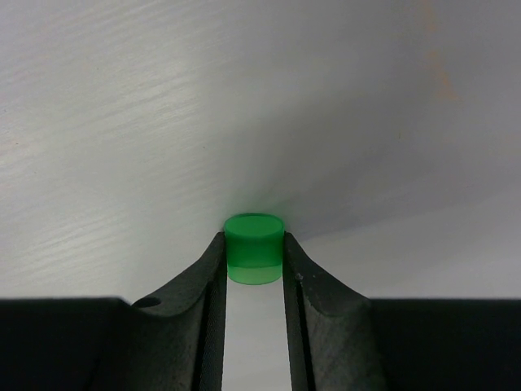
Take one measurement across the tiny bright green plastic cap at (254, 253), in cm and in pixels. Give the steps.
Actual span: about 3.1 cm
Endpoints: (254, 213), (254, 284)
Span in pixels = 284 - 213 = 71 px
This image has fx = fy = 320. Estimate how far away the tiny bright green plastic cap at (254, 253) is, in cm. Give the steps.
Distance = focal length * actual span / span in pixels = 320 * 3.1 / 71 = 14.0 cm
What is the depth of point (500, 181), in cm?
13.4
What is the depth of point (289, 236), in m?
0.138
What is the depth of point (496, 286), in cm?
17.9
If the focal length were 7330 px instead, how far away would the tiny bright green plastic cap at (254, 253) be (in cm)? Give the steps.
Distance = focal length * actual span / span in pixels = 7330 * 3.1 / 71 = 320.0 cm
